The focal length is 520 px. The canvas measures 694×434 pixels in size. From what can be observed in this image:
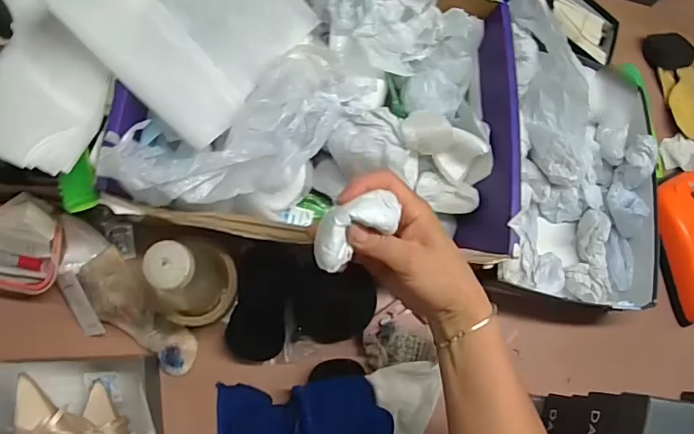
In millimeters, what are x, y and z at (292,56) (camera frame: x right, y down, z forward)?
(-52, -170, 534)

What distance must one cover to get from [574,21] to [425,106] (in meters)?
0.326

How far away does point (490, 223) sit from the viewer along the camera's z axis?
0.536 metres

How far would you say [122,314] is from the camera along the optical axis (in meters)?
0.534

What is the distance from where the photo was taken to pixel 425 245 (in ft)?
1.258

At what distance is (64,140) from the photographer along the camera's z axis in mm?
422

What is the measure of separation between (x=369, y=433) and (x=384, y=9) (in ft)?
1.459

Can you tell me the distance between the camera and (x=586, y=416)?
426 mm

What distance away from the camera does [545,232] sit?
0.672m

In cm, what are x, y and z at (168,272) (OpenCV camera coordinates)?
(-13.8, 4.3, 38.7)

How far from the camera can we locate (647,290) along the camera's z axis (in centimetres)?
60.1

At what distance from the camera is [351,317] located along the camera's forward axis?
0.598 m

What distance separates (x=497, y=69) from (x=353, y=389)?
383 mm

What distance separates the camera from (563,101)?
582 mm

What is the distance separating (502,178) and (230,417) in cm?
38.9

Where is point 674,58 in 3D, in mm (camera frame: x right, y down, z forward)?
(619, -289, 788)
